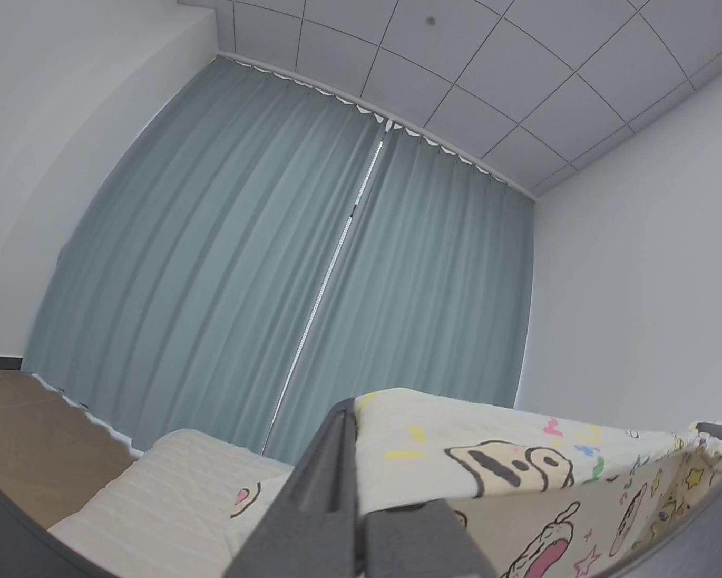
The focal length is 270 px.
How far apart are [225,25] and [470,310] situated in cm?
301.4

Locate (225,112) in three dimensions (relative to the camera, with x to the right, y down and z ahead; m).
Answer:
(-1.035, -1.322, 1.673)

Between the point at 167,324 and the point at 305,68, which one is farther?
the point at 305,68

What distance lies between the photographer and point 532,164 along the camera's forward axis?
2.01m

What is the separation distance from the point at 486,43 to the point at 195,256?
2.26m

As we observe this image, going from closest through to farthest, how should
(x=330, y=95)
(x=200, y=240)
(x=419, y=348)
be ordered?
(x=200, y=240) < (x=419, y=348) < (x=330, y=95)

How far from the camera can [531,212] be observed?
233.0cm

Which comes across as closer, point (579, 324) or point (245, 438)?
point (245, 438)

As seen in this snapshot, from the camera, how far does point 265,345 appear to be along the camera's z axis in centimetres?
147.8

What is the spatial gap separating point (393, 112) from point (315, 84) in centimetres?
71.5

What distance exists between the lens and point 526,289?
2094 mm

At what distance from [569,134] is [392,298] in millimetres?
1880

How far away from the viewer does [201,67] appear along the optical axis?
165.5cm

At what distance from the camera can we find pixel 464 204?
2.08m

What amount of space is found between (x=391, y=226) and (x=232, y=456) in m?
1.60

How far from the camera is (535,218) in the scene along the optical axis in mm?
2318

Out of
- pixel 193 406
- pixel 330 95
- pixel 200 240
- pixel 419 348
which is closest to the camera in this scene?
pixel 193 406

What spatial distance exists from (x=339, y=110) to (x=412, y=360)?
6.551 feet

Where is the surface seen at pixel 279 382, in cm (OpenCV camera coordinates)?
(-44.9, 52.3, 145.8)

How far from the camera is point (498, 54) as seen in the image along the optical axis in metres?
1.26

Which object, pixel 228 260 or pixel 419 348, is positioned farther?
pixel 419 348

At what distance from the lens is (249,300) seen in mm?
1498

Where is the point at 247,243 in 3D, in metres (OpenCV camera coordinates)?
(-0.683, -0.268, 1.556)
